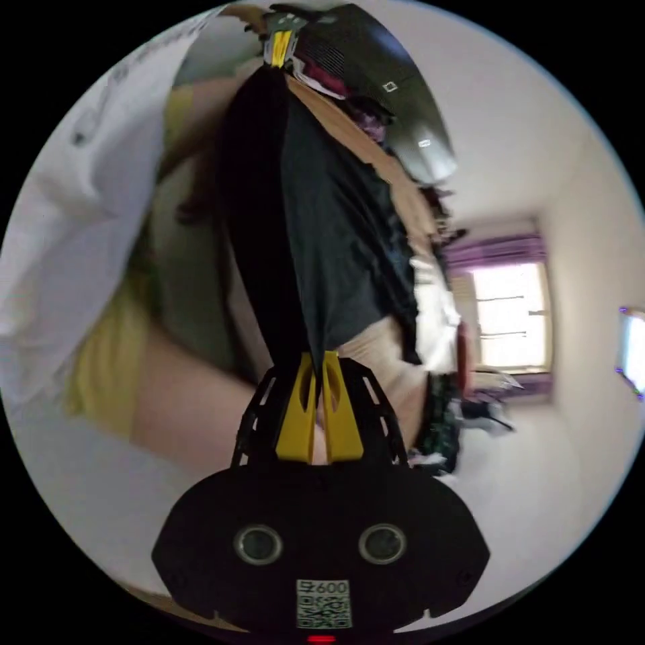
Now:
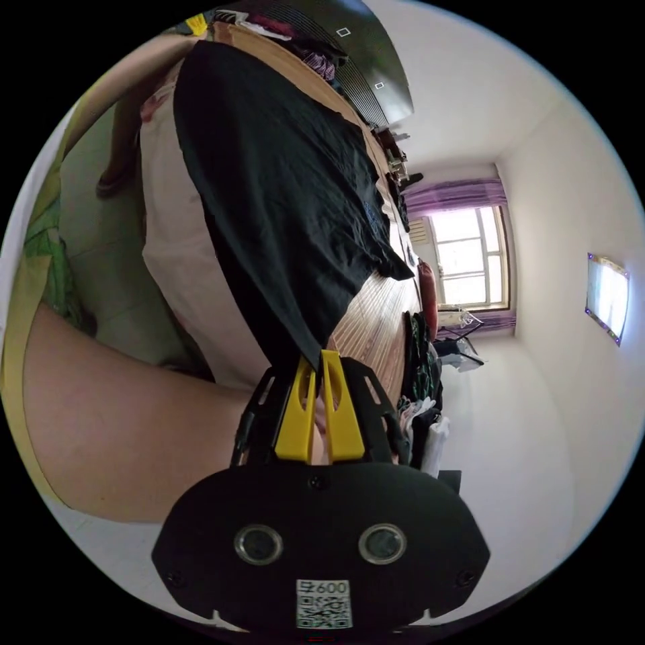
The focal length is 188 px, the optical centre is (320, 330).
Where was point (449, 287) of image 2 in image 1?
[488, 347]
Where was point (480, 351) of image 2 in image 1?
[514, 417]
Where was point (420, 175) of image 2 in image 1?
[464, 231]
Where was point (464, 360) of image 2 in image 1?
[495, 425]
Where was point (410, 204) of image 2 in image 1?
[454, 260]
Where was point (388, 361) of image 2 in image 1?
[409, 420]
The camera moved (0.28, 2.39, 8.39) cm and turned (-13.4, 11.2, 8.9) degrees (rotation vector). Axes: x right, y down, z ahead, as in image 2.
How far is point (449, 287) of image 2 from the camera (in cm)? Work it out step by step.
In image 1: (488, 347)
Lens distortion: too large to triangulate
Depth by eye ≈ 479.7 cm
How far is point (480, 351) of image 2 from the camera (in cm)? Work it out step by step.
In image 1: (514, 417)
Lens distortion: too large to triangulate
Depth by eye ≈ 423.2 cm
